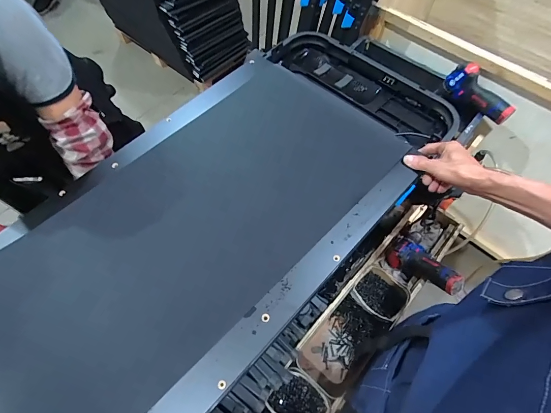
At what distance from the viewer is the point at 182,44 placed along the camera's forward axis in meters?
1.671

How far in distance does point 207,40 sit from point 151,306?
154.7 cm

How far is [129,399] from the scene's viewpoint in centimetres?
59.2

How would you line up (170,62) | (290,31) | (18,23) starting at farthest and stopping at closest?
1. (170,62)
2. (290,31)
3. (18,23)

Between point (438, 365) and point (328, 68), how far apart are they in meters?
0.733

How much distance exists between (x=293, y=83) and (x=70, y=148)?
0.517 metres

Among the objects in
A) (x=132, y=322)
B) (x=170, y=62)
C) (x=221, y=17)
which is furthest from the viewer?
(x=170, y=62)

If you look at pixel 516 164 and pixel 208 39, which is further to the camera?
pixel 208 39

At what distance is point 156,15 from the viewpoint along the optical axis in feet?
5.128

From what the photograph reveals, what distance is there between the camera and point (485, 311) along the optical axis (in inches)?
11.87

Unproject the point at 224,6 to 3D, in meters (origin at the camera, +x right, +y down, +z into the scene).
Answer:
(-0.271, -1.060, 1.692)

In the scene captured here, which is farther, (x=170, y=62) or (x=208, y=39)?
(x=170, y=62)

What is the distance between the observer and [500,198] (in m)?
0.505

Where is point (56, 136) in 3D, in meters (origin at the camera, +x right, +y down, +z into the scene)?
(-0.454, -0.145, 0.661)

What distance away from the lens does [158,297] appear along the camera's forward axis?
718 mm

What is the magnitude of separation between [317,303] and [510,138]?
841 millimetres

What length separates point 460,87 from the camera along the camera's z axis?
0.924 metres

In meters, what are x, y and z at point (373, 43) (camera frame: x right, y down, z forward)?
(0.334, -0.555, 1.082)

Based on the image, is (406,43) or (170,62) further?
(170,62)

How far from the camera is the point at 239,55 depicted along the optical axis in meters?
1.986

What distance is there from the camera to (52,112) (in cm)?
63.2

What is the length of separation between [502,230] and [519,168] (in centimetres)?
40.6

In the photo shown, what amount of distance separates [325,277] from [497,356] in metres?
0.281
